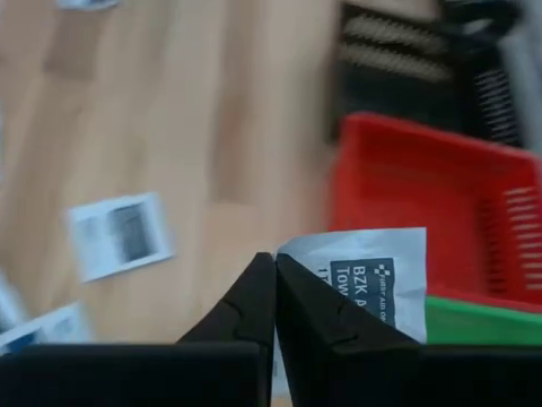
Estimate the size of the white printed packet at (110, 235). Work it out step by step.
Actual size ≈ 5.8 cm
Edge pixels: (74, 246), (163, 221)
Apparent size = √((163 - 74)² + (246 - 221)²) = 92 px
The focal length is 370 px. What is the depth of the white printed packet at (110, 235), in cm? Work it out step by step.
Distance from the camera = focal length · actual size / apparent size = 370 · 5.8 / 92 = 23.3 cm
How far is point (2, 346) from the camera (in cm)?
20.4
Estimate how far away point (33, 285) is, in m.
0.220
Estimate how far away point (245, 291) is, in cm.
7.9
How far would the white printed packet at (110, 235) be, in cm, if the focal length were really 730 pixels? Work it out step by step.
Distance from the camera = focal length · actual size / apparent size = 730 · 5.8 / 92 = 46.0 cm
